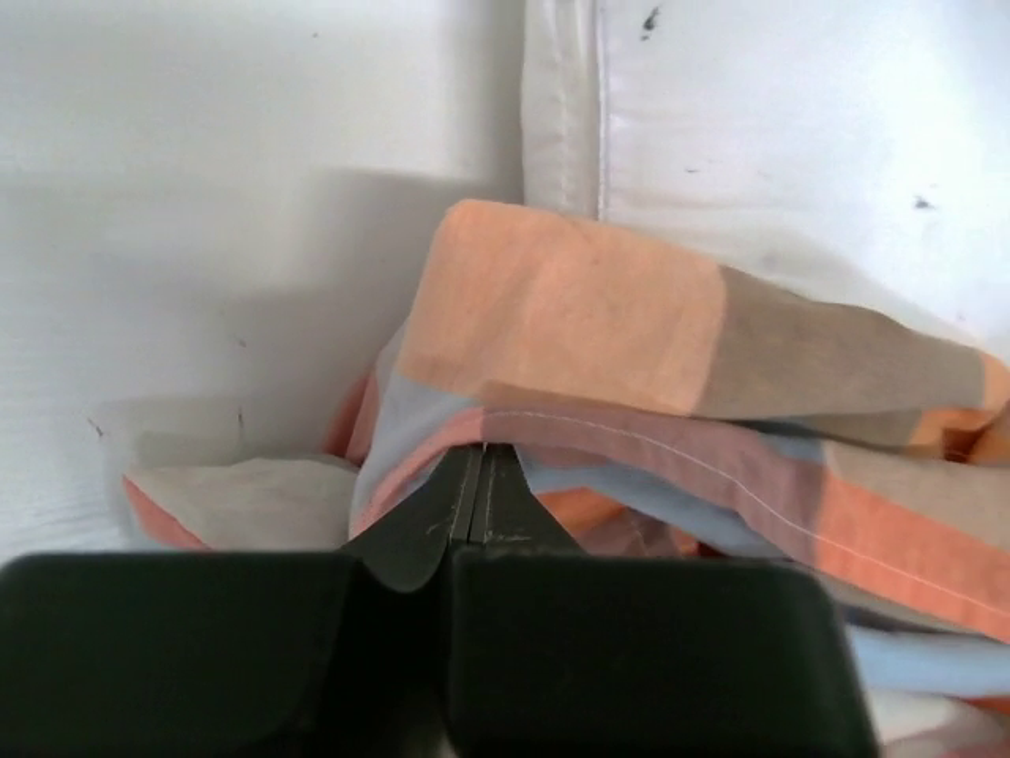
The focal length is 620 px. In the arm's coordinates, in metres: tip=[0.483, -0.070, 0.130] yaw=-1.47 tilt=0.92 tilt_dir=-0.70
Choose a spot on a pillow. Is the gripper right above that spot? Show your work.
Pillow: at (758, 112)
Spot straight below the gripper: (401, 418)
Gap right in the picture ≈ 0.097 m
Gap up in the picture ≈ 0.084 m
Picture right, in the arm's axes = (cos(yaw), sin(yaw)) = (cos(-1.47), sin(-1.47)) = (0.101, -0.995)
Picture up, in the arm's axes = (-sin(yaw), cos(yaw)) = (0.995, 0.101)
Move = gap right · picture right + gap up · picture up = 0.097 · (0.101, -0.995) + 0.084 · (0.995, 0.101) = (0.093, -0.088) m
Goal = tip + move = (0.483, -0.070) + (0.093, -0.088) = (0.576, -0.158) m
Distance to move = √(0.093² + (-0.088)²) = 0.128 m
Lined up (within 0.02 m)? 0.128 ≥ 0.02, so no
